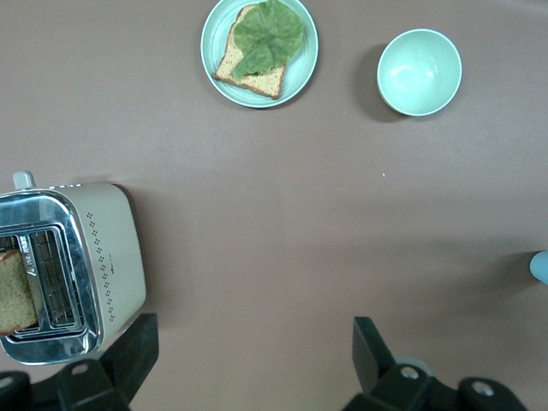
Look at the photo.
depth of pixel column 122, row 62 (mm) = 583
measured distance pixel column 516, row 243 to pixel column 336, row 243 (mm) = 334
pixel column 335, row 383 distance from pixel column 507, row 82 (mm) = 640
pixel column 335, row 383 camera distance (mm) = 654
